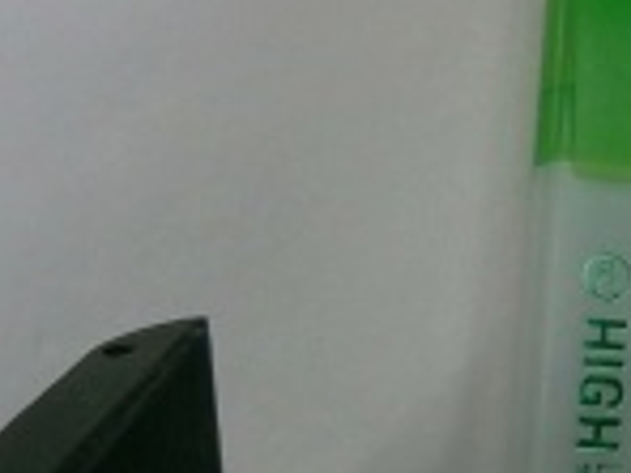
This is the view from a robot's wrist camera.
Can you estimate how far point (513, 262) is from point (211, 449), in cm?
6.8 centimetres

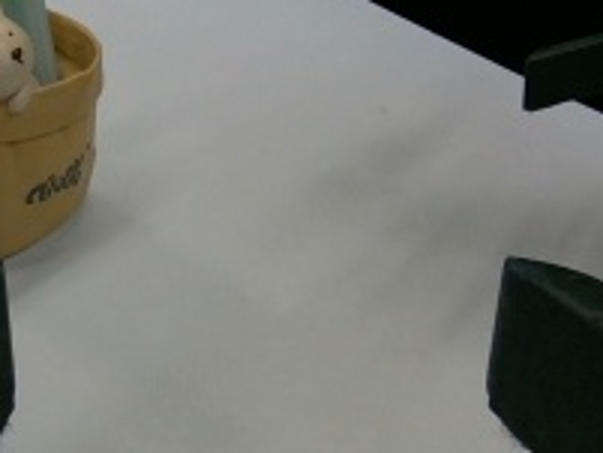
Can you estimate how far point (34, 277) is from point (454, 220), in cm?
23.1 centimetres

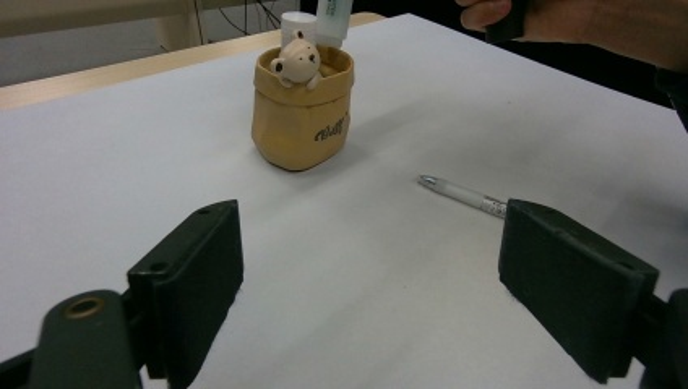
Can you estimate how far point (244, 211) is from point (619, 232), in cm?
29.1 centimetres

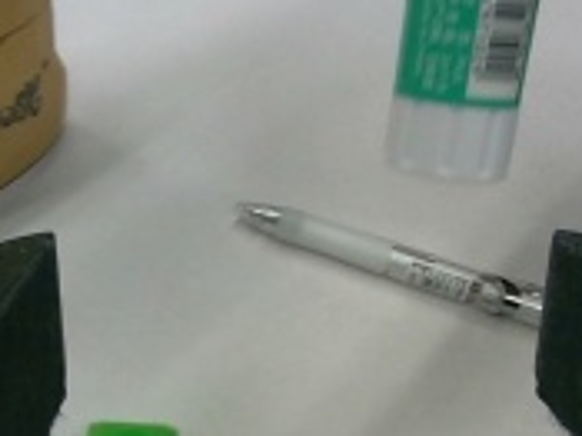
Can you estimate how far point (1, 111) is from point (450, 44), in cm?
14.7 centimetres

